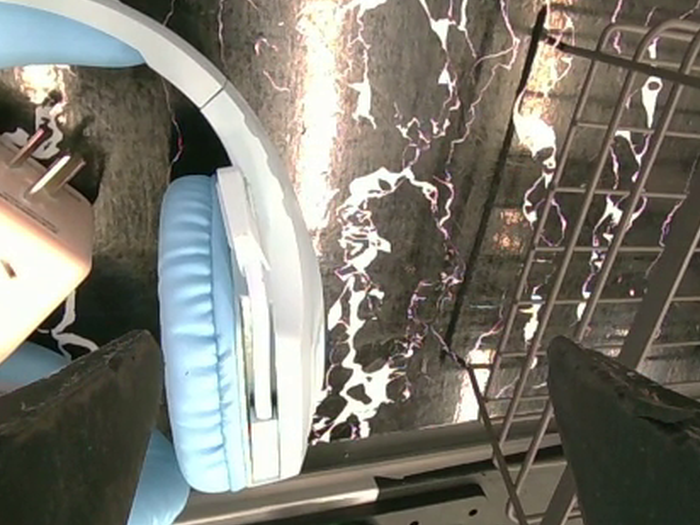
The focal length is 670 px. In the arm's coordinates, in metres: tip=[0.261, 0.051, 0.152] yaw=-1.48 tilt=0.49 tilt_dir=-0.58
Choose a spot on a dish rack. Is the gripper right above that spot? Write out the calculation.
Dish rack: at (697, 209)
Going straight down, the gripper lands at: (288, 217)
Error right in the image ≈ 0.117 m
Error up in the image ≈ 0.007 m
Image right, in the arm's axes = (cos(yaw), sin(yaw)) = (cos(-1.48), sin(-1.48)) = (0.091, -0.996)
Image up, in the arm's axes = (-sin(yaw), cos(yaw)) = (0.996, 0.091)
Move = error right · image right + error up · image up = 0.117 · (0.091, -0.996) + 0.007 · (0.996, 0.091) = (0.018, -0.116) m
Target = tip + move = (0.261, 0.051) + (0.018, -0.116) = (0.279, -0.065) m
Length of the move = √(0.018² + (-0.116)²) = 0.117 m
Lined up (within 0.02 m)? 0.117 ≥ 0.02, so no
